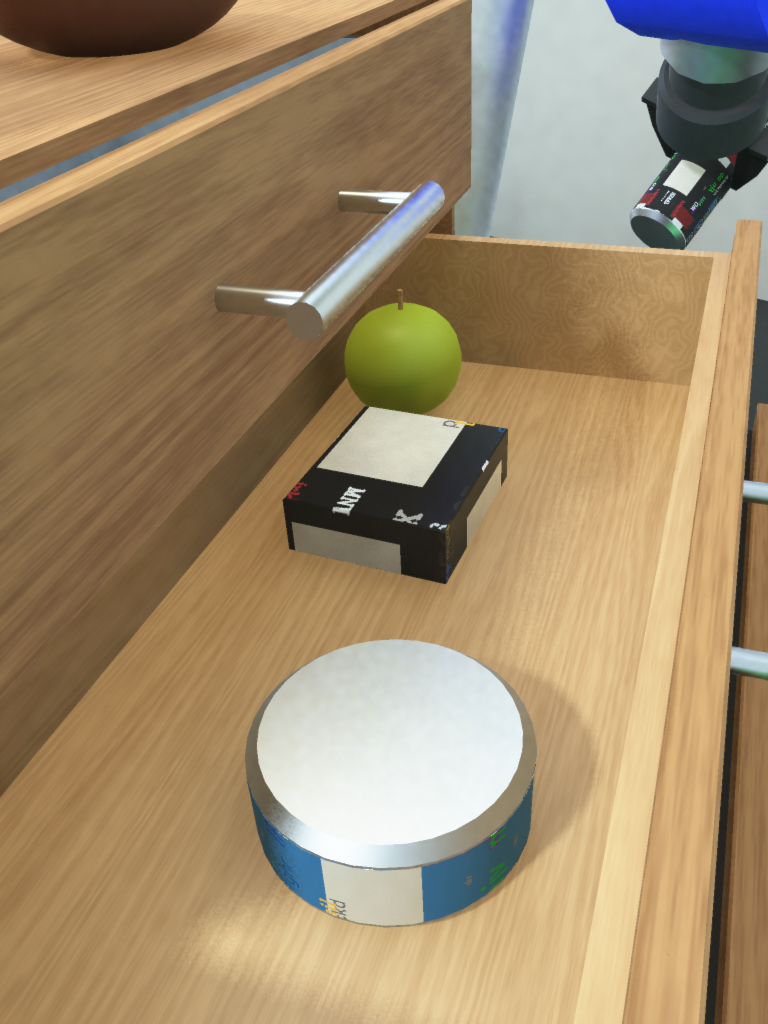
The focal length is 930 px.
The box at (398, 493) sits 38.5 cm from the camera.
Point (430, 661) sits 29.2 cm from the camera.
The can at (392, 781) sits 25.5 cm from the camera.
